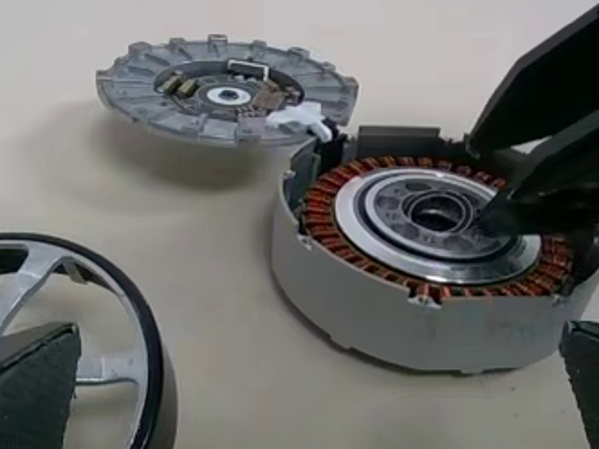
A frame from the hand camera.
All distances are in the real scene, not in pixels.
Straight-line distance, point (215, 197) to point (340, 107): 51 mm.
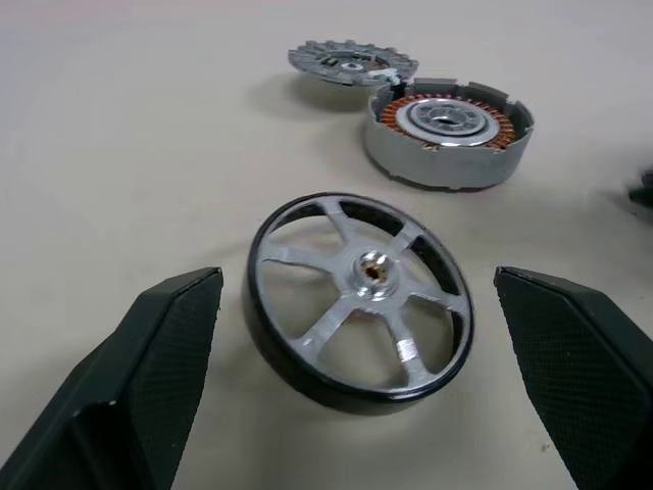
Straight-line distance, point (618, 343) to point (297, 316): 102 mm.
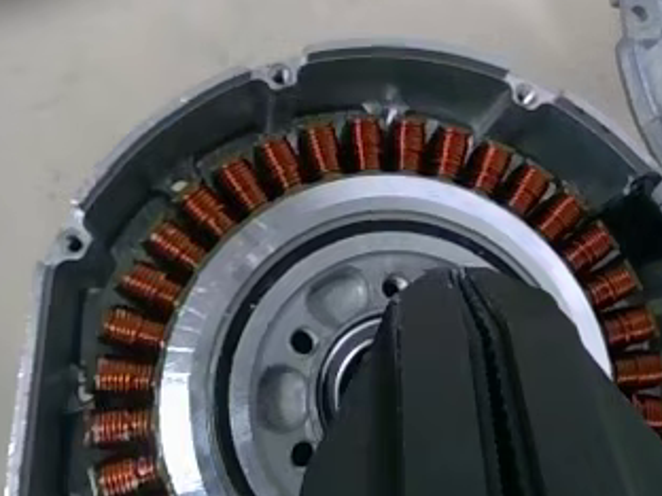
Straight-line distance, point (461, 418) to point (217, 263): 49 mm.
